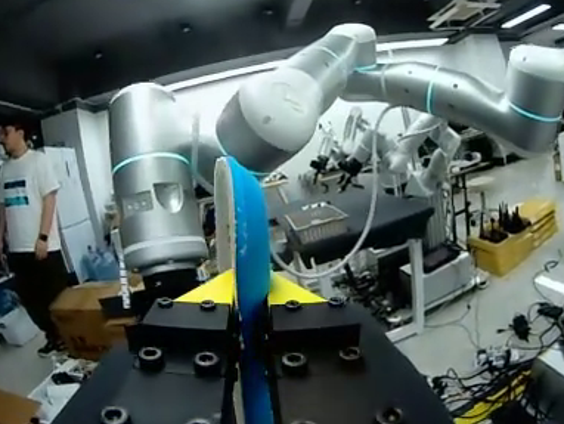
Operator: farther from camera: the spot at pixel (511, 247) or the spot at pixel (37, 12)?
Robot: the spot at pixel (37, 12)
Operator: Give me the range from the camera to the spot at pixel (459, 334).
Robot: about 1.5 metres
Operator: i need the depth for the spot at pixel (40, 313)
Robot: about 1.7 metres
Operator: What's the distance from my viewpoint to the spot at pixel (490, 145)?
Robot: about 4.9 metres
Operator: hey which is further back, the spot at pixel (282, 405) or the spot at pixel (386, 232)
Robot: the spot at pixel (386, 232)
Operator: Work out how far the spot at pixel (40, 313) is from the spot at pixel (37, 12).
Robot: about 3.2 metres
